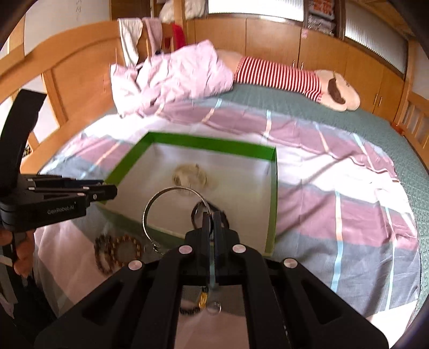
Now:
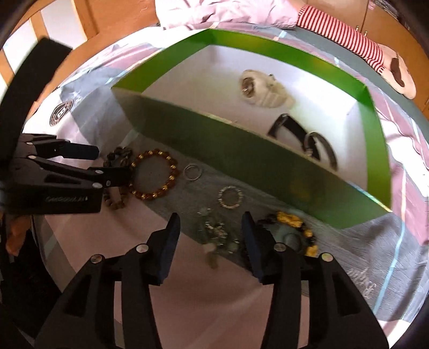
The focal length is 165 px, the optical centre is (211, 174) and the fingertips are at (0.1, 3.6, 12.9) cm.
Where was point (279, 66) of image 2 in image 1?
[204, 155]
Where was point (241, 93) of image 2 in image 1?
[174, 188]
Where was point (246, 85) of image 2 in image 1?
[176, 183]
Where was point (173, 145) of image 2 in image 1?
[136, 232]
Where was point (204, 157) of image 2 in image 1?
[155, 239]
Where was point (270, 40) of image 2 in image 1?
[194, 135]
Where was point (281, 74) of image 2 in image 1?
[206, 161]
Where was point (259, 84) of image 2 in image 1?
[183, 182]
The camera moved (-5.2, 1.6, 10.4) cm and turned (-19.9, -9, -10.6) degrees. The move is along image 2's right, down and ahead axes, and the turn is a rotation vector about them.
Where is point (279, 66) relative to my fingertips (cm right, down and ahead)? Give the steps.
Same point in image 1: (204, 155)
Lens distortion: too large to triangulate
Depth by eye ≈ 20.3 cm
Right of the camera ≈ 10.6 cm
Down from the camera ≈ -16.9 cm
From the fingertips = (right, down, depth) - fingertips = (10.6, -16.9, 20.3) - (0.1, 3.6, 12.9) = (10.5, -20.5, 7.4) cm
If I closed now, would that point be between the fingertips? no
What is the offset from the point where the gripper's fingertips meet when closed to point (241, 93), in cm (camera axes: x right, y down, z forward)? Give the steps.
Same point in image 1: (174, 188)
Lens distortion: too large to triangulate
Depth by eye ≈ 19.9 cm
Right of the camera ≈ 4.0 cm
Down from the camera ≈ -10.8 cm
From the fingertips = (right, down, depth) - fingertips = (4.0, -10.8, 19.9) - (0.1, 3.6, 12.9) = (3.9, -14.4, 7.0) cm
If I closed now, would that point be between the fingertips? no
